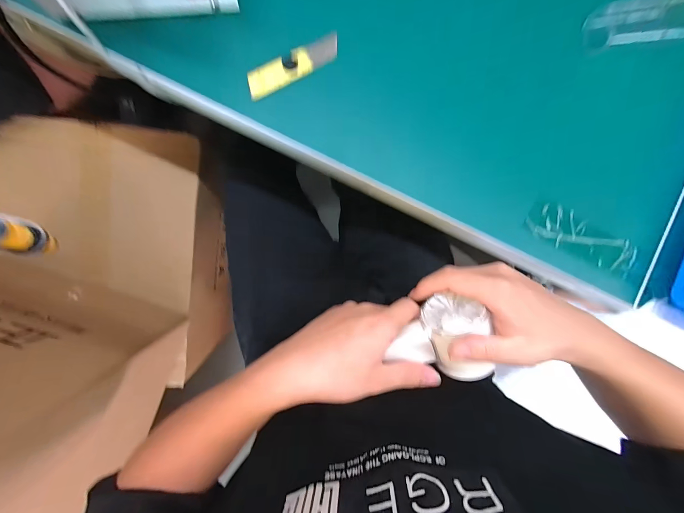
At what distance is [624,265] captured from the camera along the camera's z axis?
349mm

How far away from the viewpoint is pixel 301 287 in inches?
19.03

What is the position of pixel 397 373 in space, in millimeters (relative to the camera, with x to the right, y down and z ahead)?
(46, 96, 249)

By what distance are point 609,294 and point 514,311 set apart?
0.709ft

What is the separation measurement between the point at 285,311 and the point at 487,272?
310 millimetres

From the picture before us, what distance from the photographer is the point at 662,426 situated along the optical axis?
0.844ft

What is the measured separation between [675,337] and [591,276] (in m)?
0.200

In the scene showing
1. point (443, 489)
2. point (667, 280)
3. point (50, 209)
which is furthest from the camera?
point (50, 209)

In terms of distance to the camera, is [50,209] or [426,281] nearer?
[426,281]

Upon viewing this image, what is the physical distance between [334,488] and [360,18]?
53.6cm

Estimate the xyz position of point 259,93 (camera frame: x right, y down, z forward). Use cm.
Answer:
(-7.8, -15.6, 29.0)

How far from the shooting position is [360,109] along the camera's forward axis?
0.463 metres

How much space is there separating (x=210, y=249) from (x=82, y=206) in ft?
0.757

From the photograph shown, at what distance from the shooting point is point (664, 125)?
0.360m

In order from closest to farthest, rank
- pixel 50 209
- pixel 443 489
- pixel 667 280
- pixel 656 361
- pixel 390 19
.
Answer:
pixel 443 489 → pixel 656 361 → pixel 667 280 → pixel 390 19 → pixel 50 209

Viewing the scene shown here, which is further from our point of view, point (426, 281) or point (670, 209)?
point (670, 209)

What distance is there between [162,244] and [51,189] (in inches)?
8.61

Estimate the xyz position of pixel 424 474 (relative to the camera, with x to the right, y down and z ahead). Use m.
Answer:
(0.065, 0.172, 0.239)

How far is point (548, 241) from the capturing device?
0.336 meters

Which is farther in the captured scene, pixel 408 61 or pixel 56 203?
pixel 56 203

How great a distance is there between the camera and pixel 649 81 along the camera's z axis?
354 millimetres

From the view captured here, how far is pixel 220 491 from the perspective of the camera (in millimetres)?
253

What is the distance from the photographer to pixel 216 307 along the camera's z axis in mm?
737
